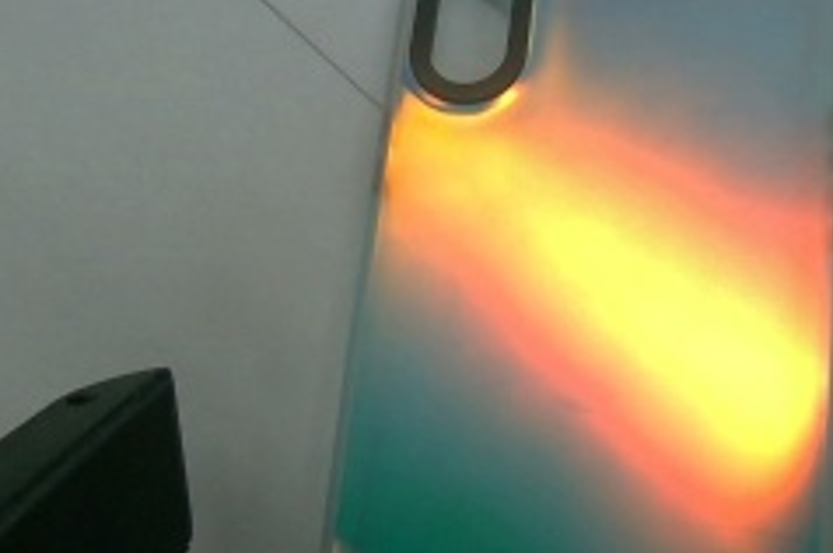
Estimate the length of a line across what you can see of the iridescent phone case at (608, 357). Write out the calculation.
Actual span: about 7.8 cm
Endpoints: (350, 353), (830, 361)
Span in pixels = sqrt((830 - 350)^2 + (361 - 353)^2) = 480 px
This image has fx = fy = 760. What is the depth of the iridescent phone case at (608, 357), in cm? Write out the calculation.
Distance = focal length * actual span / span in pixels = 760 * 7.8 / 480 = 12.3 cm
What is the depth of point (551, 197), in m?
0.129
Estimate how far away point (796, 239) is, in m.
0.125
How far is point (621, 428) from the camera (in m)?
0.121
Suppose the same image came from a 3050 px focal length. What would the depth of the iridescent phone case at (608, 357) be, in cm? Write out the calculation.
Distance = focal length * actual span / span in pixels = 3050 * 7.8 / 480 = 49.6 cm
